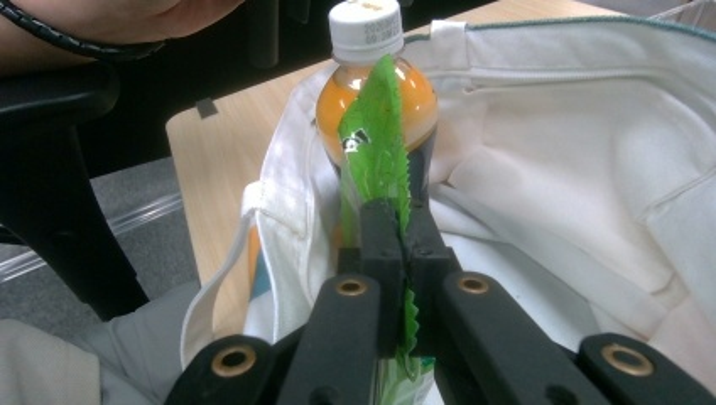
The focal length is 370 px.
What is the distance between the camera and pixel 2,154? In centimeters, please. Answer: 27.7cm
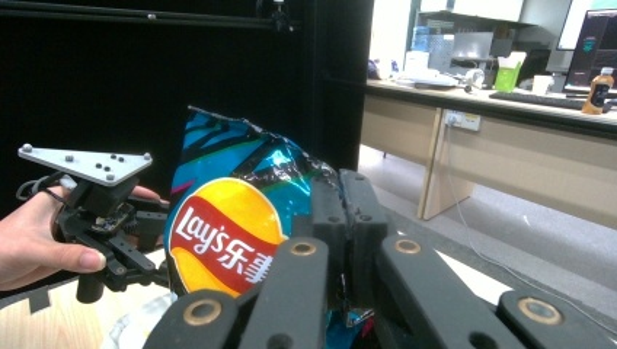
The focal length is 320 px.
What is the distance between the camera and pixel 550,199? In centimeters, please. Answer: 131.7cm
